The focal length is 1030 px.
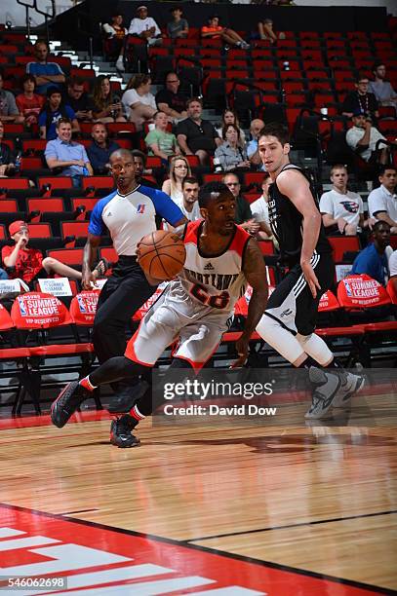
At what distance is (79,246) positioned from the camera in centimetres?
921

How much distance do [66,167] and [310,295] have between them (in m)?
5.64

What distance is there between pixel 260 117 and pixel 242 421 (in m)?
8.90

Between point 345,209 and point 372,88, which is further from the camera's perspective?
point 372,88

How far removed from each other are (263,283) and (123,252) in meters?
1.28

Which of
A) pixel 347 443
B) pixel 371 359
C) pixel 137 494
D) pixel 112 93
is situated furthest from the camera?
pixel 112 93

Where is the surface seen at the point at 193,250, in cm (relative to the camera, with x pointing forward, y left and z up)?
(532, 3, 24)

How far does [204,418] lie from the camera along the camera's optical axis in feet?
22.7

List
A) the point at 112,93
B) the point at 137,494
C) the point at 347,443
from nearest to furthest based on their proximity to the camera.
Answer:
the point at 137,494
the point at 347,443
the point at 112,93

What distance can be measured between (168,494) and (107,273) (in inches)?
194

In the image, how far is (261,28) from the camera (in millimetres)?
18172

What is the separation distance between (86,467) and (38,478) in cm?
31

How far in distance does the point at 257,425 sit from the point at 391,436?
109 cm

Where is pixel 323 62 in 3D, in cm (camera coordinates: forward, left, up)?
(1780, -215, 406)

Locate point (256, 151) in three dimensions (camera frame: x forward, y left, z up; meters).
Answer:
(12.76, -0.71, 1.81)

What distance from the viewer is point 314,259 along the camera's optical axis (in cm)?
623

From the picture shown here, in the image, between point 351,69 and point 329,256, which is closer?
point 329,256

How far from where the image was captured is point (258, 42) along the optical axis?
17688 millimetres

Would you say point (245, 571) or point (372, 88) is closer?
point (245, 571)

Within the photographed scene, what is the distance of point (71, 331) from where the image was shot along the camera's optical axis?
343 inches

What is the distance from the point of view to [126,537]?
11.0ft

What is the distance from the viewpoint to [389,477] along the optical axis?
4312 millimetres

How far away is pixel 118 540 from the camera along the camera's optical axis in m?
3.29
